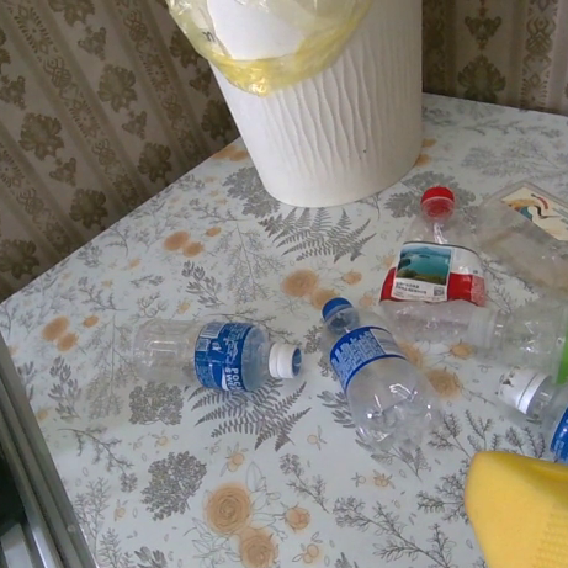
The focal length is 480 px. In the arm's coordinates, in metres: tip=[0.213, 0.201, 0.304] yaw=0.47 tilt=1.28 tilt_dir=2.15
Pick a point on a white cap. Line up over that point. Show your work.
White cap: pixel (284, 360)
Going straight down, the gripper lands: below the picture
Gap right in the picture: about -0.027 m
Gap up in the picture: about 0.225 m
Picture right, in the arm's axes = (cos(yaw), sin(yaw)) = (cos(0.47), sin(0.47)) = (0.892, 0.453)
Picture up, in the arm's axes = (-sin(yaw), cos(yaw)) = (-0.453, 0.892)
Move = gap right * picture right + gap up * picture up = -0.027 * (0.892, 0.453) + 0.225 * (-0.453, 0.892) = (-0.126, 0.188) m
New position = tip + move = (0.213, 0.201) + (-0.126, 0.188) = (0.087, 0.389) m
Length of the move = sqrt((-0.126)^2 + 0.188^2) = 0.226 m
Lined up before moving (within 0.02 m)? 0.226 >= 0.02, so no
